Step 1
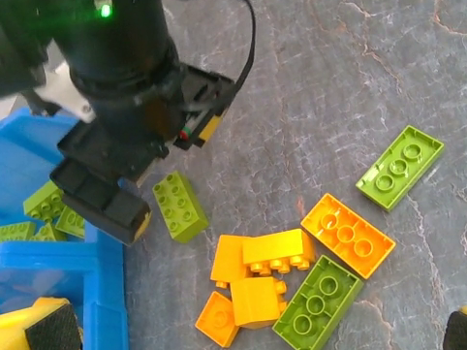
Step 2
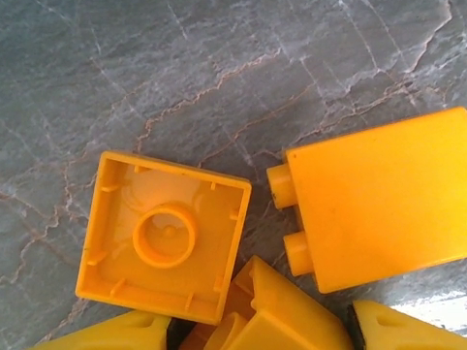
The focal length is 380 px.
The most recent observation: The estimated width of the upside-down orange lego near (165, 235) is 3.1 centimeters.
